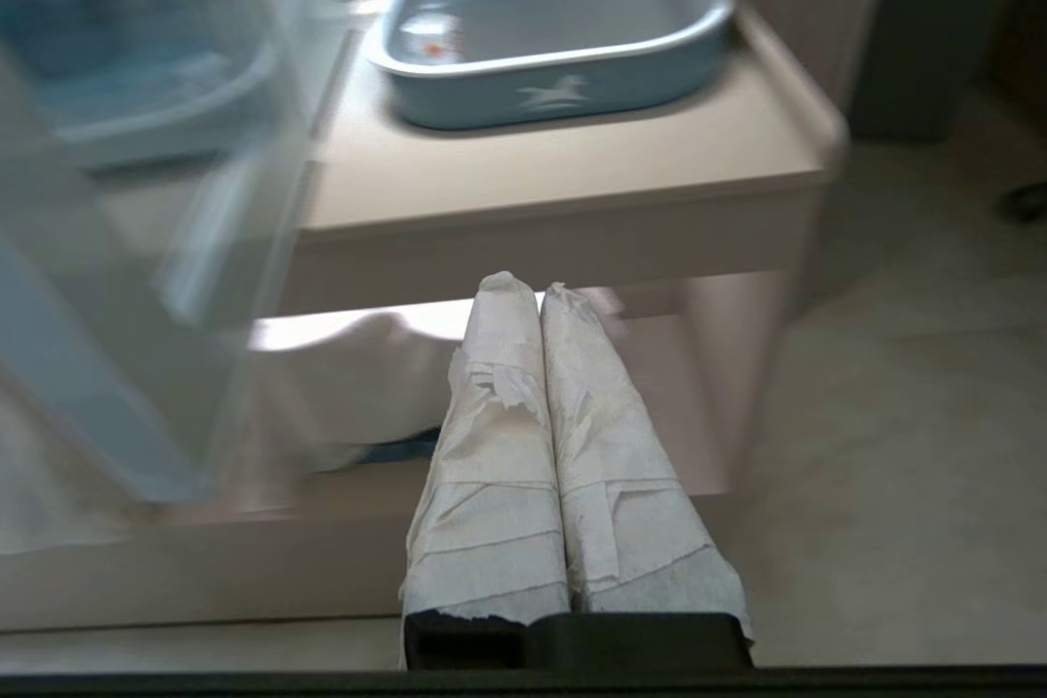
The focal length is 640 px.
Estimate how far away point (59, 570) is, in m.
1.03
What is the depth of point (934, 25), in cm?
169.7
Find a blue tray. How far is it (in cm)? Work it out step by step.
Location: (553, 63)
Opposite edges: (373, 63), (726, 63)
Size in the image = 726 − 373 = 353 px
Physical size ≈ 32.6 cm
Distance from the camera = focal length × physical size ÷ size in the image = 640 × 32.6 ÷ 353 = 59.1 cm
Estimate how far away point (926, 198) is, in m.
1.74
